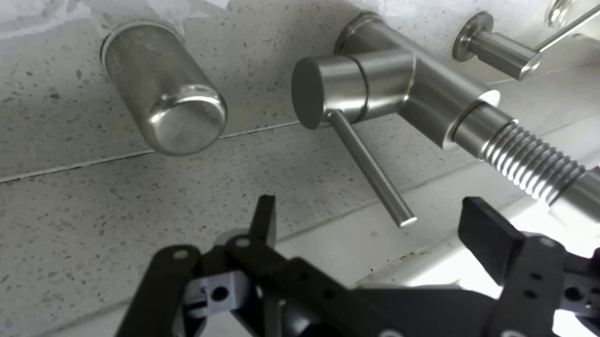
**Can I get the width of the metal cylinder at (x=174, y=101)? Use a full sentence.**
In reality, the metal cylinder at (x=174, y=101) is 39 mm wide.

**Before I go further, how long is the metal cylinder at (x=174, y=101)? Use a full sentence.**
Measured end to end, the metal cylinder at (x=174, y=101) is approximately 77 mm.

